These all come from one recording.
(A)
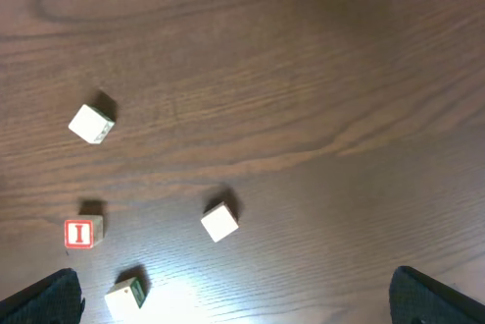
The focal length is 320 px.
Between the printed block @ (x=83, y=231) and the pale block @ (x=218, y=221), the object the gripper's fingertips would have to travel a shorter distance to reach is the pale block.
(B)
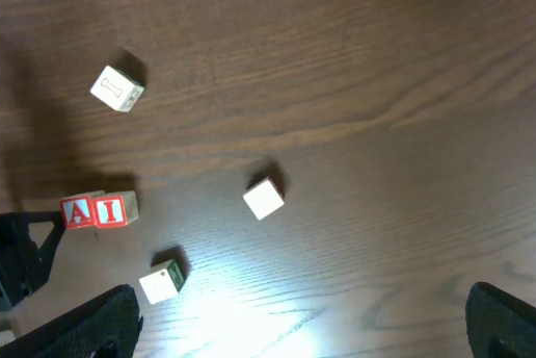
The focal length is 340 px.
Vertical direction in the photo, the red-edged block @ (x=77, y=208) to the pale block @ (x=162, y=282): down.
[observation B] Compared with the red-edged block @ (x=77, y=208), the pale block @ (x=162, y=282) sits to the right in the photo.
